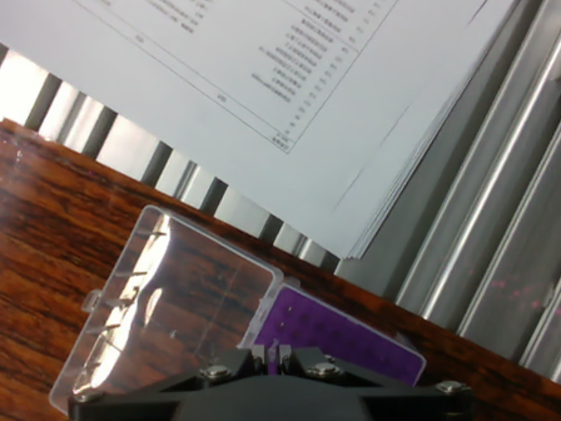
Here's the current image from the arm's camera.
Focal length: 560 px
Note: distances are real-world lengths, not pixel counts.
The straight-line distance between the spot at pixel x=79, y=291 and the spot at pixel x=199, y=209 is eighty-eight millimetres.
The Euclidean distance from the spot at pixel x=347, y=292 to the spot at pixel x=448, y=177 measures ninety millimetres.
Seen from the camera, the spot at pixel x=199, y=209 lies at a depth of three hundred forty millimetres.
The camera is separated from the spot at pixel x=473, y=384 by three hundred twenty-seven millimetres.
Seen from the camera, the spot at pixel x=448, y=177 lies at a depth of three hundred thirty-one millimetres.
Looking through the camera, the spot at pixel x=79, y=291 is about three hundred forty-four millimetres away.
